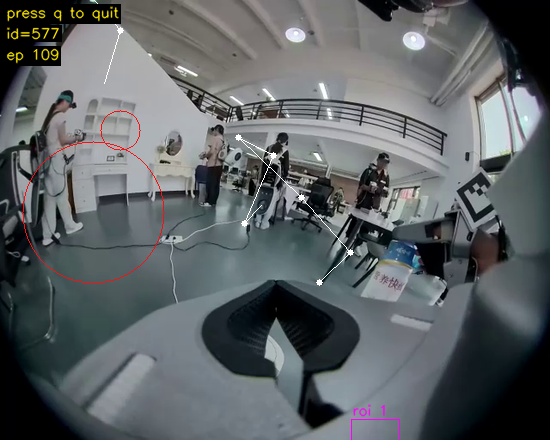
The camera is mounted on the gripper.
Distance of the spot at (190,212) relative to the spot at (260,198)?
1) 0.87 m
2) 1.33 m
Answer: 2)
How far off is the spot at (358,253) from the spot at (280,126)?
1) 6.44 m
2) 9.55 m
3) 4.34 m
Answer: 3)
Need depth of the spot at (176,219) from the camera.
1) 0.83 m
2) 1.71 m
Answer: 2)
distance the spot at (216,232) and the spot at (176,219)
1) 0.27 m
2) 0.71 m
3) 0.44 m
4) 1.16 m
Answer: 2)
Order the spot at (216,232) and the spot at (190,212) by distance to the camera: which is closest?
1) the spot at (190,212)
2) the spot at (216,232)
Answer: 2)
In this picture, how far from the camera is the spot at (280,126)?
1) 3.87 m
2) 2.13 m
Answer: 1)
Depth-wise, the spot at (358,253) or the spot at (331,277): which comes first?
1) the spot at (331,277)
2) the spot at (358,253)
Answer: 1)
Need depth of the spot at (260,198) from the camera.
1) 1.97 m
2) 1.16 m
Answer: 1)
